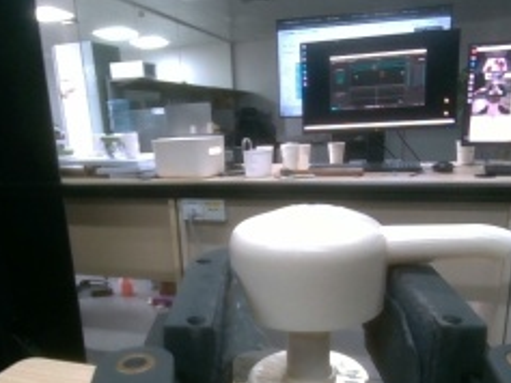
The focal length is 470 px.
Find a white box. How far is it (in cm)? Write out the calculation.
Pixel: (188, 155)
Opposite edges: (156, 157), (223, 157)
Apparent size = 223 - 156 = 67 px
True size ≈ 25.8 cm
Depth = focal length · true size / apparent size = 470 · 25.8 / 67 = 181.0 cm
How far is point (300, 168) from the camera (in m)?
1.899
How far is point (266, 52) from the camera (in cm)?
441.6
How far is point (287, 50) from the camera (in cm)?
378.6
